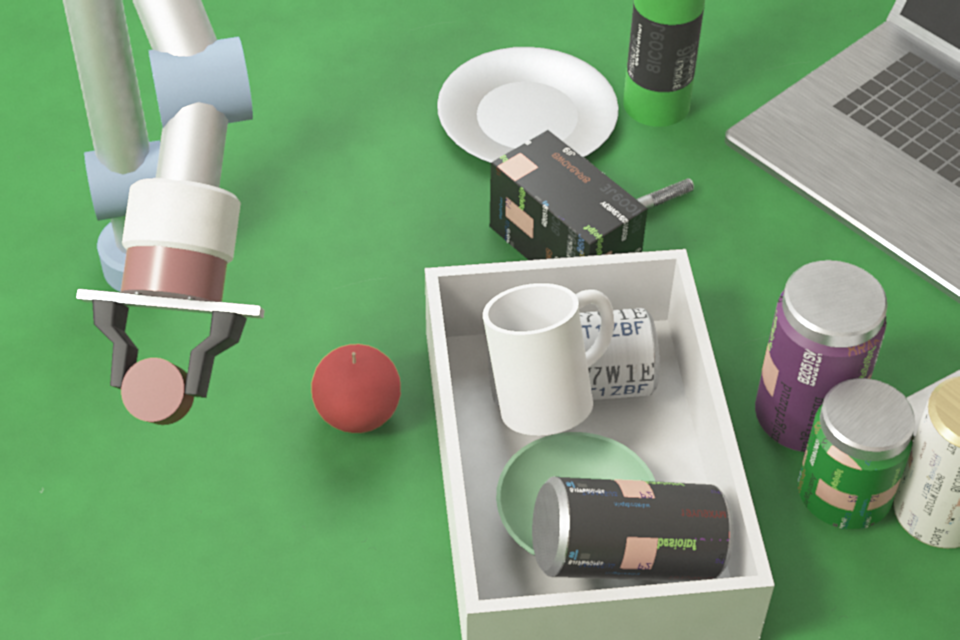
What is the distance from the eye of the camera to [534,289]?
1162mm

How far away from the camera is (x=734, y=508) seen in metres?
1.123

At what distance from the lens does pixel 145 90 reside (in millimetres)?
1484

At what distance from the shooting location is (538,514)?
1.103m

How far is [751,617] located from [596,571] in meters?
0.111

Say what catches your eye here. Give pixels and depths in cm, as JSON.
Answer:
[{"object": "plate", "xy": [526, 102], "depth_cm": 147.3}, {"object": "jar", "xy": [856, 453], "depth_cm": 111.5}]

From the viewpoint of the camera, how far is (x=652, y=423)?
1.240m

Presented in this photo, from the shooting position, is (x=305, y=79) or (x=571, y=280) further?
(x=305, y=79)

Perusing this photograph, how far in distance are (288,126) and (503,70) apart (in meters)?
0.202

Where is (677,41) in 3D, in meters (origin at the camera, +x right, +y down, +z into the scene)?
(0.167, -0.235, 1.387)

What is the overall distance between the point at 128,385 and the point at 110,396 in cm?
24.8

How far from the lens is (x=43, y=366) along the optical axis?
127.3 centimetres

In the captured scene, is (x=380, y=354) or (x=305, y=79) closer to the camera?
(x=380, y=354)

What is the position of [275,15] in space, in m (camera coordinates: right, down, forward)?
(-0.193, -0.288, 1.555)

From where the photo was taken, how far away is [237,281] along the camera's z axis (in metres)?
1.333

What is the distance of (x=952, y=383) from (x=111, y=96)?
2.073 feet

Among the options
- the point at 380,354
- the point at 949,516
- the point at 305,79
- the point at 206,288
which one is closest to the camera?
the point at 206,288

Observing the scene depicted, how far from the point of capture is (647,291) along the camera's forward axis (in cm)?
127.8
